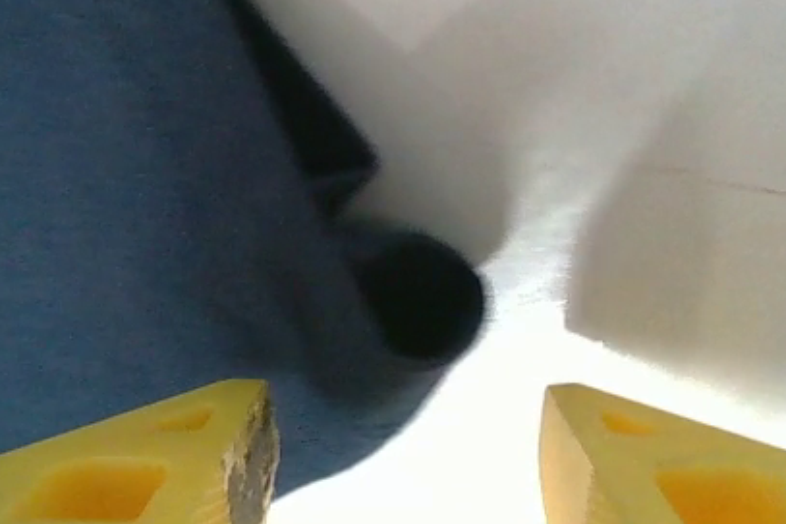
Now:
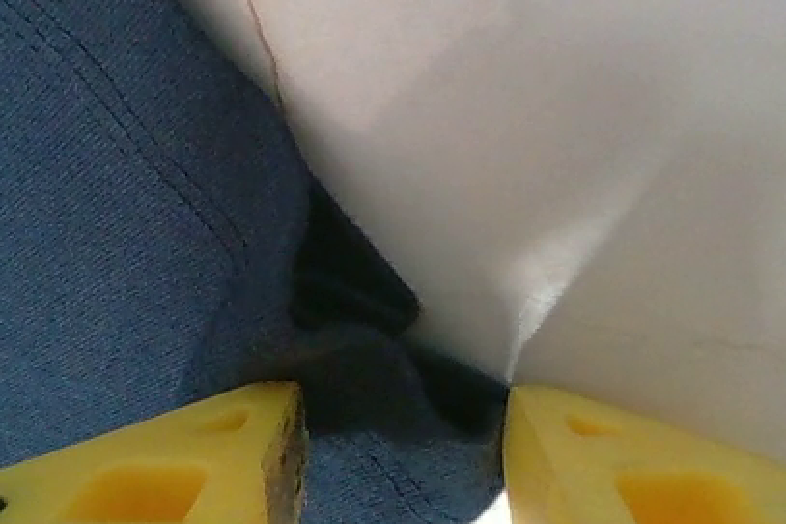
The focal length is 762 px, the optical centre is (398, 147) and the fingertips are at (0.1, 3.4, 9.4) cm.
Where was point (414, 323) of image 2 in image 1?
[377, 175]
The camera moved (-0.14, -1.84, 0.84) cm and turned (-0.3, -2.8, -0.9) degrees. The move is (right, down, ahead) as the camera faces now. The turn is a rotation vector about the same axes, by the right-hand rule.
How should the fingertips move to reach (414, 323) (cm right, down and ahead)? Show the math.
In image 1: (377, 175)
Lens distortion: small
Without the rotation = (377, 175) rotated by (0.3, 2.8, 0.9) degrees = (414, 171)
Parallax in y = 171 - 323 = -152 px
Pixels from centre = 171 - 147 = 24 px
Depth = (focal length × move down - pixels from centre × move ahead) / parallax = (762 × (-1.84) - 24 × 0.84) / (-152) = (-1402.08 - 20.16) / (-152) = -1422.24 / (-152) = 9.4 cm
Right of the camera = (x - centre x) × depth / focal length = (414 - 398) × 9.4 / 762 = 0.2 cm
Down from the camera = (y - centre y) × depth / focal length = (323 - 147) × 9.4 / 762 = 2.2 cm
Offset = (right, down, depth) - fingertips = (0.2, 2.2, 9.4) - (0.1, 3.4, 9.4) = (0.1, -1.2, 0.0) cm
Between the fingers? maybe
